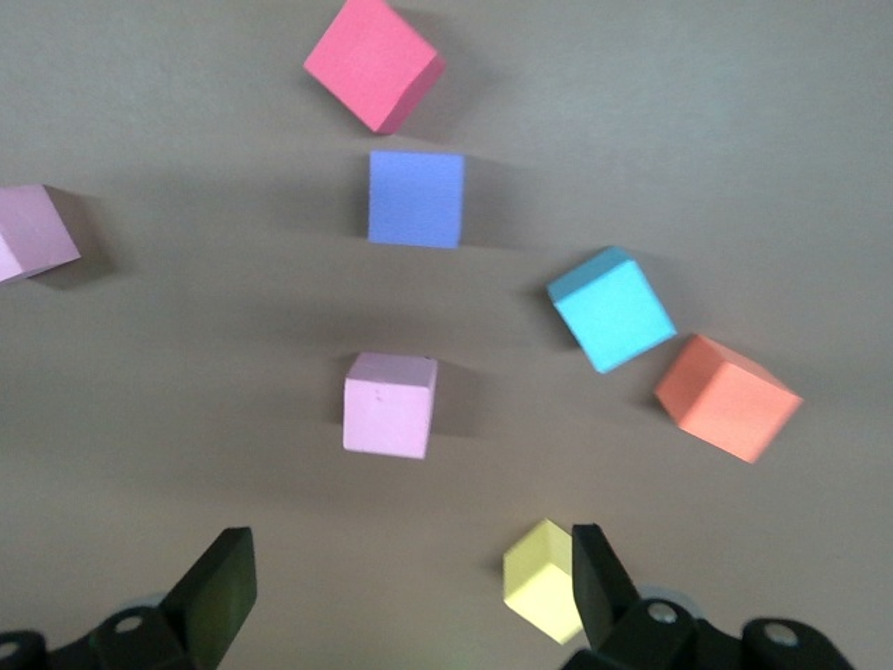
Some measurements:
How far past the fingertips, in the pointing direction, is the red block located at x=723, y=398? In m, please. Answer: Around 0.208 m to go.
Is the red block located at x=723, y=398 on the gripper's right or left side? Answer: I'd say right.
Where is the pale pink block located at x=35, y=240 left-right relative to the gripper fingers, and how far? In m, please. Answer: For the pale pink block located at x=35, y=240: 0.303 m left.
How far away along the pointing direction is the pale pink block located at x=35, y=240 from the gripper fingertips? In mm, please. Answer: Roughly 262 mm ahead of the tips.
